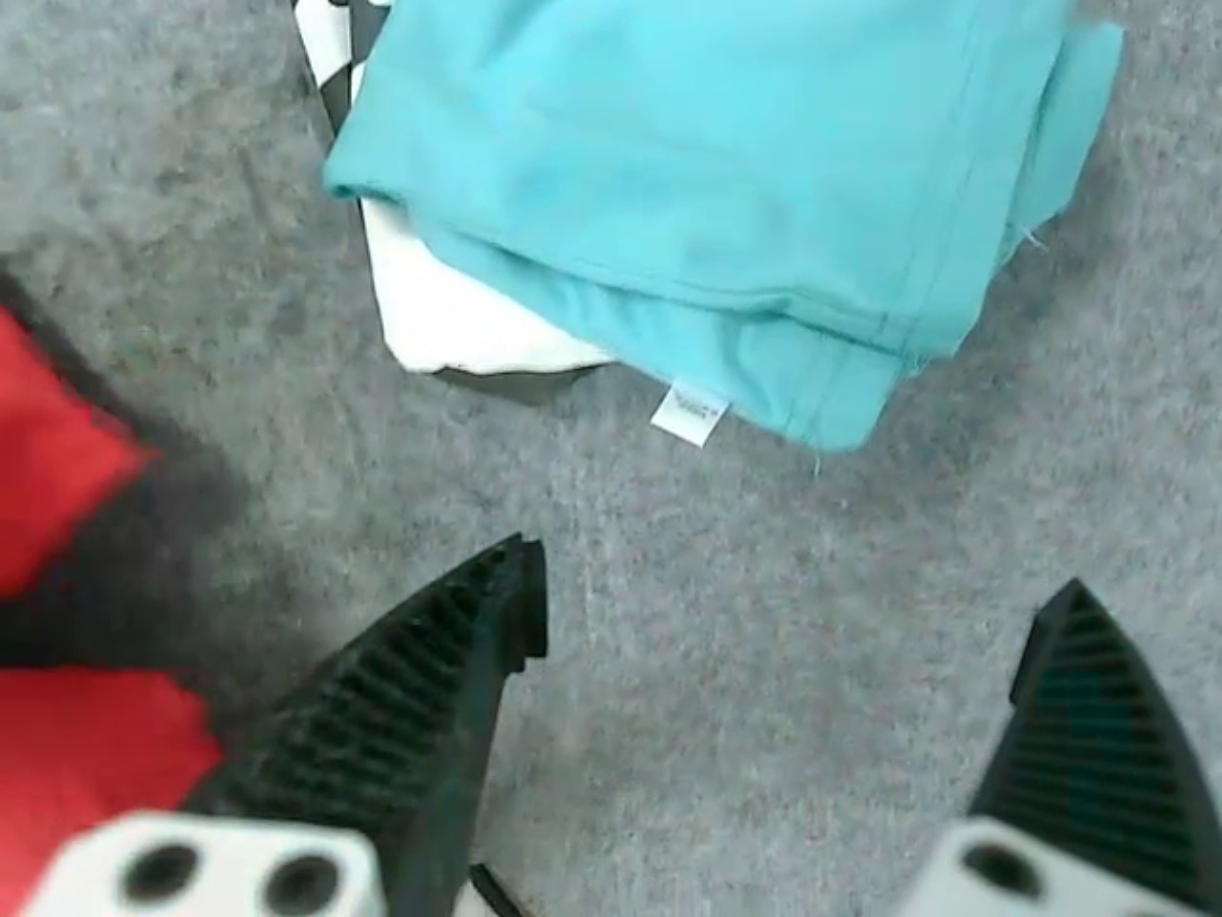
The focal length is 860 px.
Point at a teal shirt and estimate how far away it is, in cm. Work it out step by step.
Pixel: (745, 174)
Edge pixels: (365, 225), (1039, 225)
Size in the image = 1039 - 365 = 674 px
Real size ≈ 17.5 cm
Depth = focal length * real size / size in the image = 860 * 17.5 / 674 = 22.3 cm
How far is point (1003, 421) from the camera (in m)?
0.277
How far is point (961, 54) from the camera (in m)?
0.206
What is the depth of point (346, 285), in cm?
26.4
